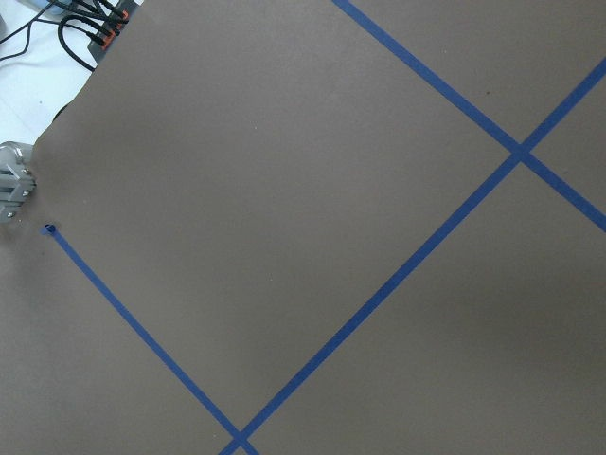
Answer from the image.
what depth is the spot at pixel (412, 187) at
(Unit: centimetres) Format: JSON
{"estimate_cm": 40.9}
Estimate the camera's range to the spot at pixel (470, 373). (Unit: centimetres) Format: JSON
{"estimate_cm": 39.9}
Distance, the spot at pixel (412, 187) to the spot at pixel (591, 87)? (Unit: centimetres) Format: JSON
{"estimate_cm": 16.8}
Camera-to-spot at pixel (148, 304) range? (Unit: centimetres) Format: JSON
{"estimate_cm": 48.6}
Judging from the image, how far is the spot at pixel (63, 427) from the spot at pixel (151, 409)? (Unit: centimetres) Format: JSON
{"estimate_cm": 12.6}
What depth does the camera see the spot at pixel (63, 427) at? (Unit: centimetres) Format: JSON
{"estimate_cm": 51.9}
